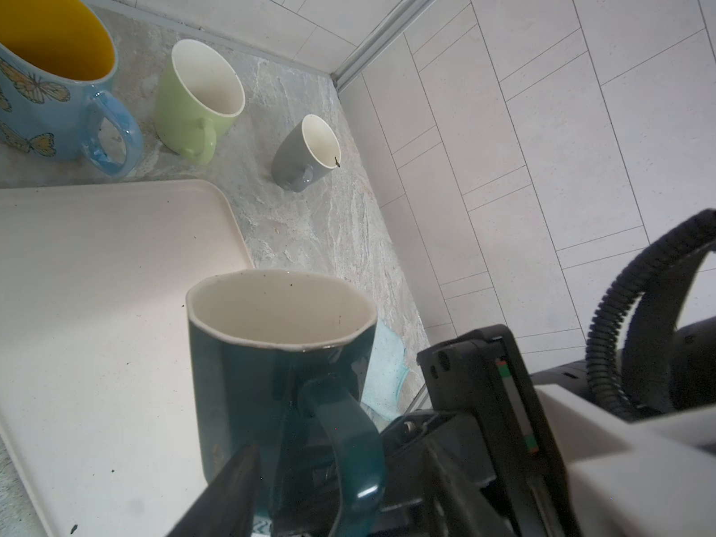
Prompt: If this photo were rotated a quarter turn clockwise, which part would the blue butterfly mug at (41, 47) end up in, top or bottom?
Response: top

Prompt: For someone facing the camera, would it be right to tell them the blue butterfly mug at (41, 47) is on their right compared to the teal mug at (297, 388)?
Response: yes

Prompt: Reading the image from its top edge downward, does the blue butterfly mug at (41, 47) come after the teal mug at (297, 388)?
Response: no

